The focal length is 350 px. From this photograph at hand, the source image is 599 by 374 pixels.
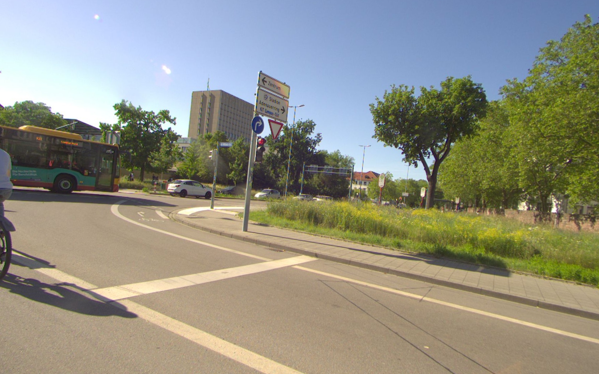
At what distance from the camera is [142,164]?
163ft

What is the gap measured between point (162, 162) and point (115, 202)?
2993cm

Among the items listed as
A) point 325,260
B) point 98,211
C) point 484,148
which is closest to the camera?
point 325,260

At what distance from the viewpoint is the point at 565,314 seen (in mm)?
6909

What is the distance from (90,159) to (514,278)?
19231 millimetres

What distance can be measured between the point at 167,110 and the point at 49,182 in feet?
130

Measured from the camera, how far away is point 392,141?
27.4m

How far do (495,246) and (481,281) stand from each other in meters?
4.00

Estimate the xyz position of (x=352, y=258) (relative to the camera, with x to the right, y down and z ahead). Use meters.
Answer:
(1.43, 1.85, 9.56)

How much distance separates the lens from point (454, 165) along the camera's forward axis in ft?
183

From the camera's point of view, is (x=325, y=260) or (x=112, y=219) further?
(x=112, y=219)

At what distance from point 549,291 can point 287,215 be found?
984 cm

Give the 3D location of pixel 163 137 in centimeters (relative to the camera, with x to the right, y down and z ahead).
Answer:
(-2080, -720, 5364)

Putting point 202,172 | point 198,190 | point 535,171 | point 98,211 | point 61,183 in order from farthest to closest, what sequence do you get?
1. point 202,172
2. point 535,171
3. point 198,190
4. point 61,183
5. point 98,211

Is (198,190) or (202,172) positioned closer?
(198,190)

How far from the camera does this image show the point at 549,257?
10996 mm

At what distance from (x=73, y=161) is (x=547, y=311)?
21471mm

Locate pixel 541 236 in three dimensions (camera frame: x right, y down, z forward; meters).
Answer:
(9.78, 1.95, 14.70)

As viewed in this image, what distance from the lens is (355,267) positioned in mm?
9019

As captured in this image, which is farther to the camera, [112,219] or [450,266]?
[112,219]

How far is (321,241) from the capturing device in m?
12.0

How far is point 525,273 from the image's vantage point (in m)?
9.82

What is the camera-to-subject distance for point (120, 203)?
16.6 m
